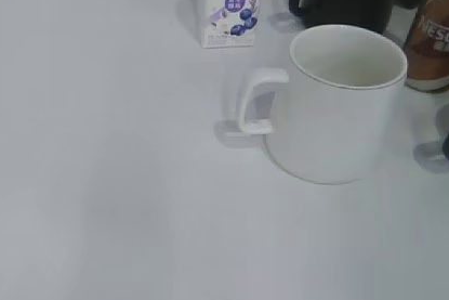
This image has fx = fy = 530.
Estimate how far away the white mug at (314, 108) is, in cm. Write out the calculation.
Actual span ≈ 11.6 cm
Edges: (292, 173), (344, 25)
Span in pixels = sqrt((344 - 292)^2 + (173 - 25)^2) = 157 px
Distance from the camera = focal length * actual span / span in pixels = 530 * 11.6 / 157 = 39.2 cm
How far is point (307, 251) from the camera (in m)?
0.361
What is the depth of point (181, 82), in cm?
49.1
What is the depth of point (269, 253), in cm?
35.9
